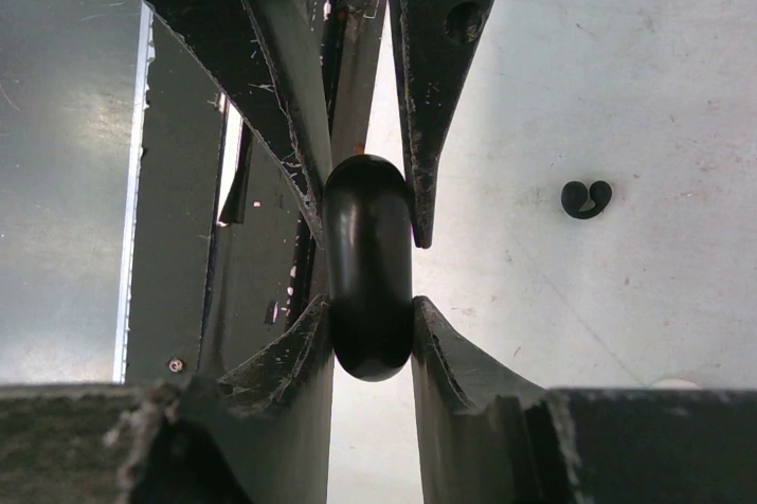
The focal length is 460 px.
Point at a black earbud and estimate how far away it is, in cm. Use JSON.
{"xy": [575, 197], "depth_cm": 25.6}
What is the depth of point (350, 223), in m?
0.119
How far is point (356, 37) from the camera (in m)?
0.285
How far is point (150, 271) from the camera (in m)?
0.316
